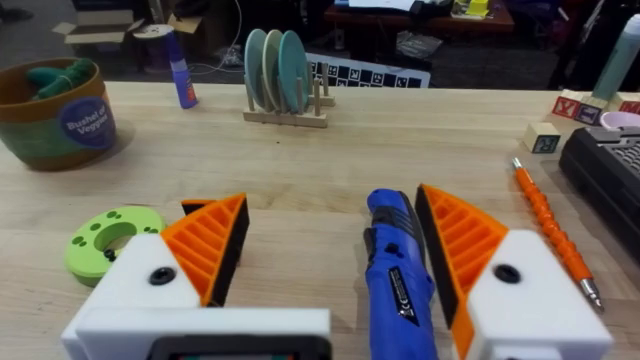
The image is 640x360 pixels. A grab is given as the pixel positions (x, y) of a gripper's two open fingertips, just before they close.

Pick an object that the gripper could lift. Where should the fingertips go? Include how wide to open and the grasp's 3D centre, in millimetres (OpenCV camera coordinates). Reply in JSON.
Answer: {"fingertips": [[508, 139], [571, 145]], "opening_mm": 80, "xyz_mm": [293, -44, 498]}

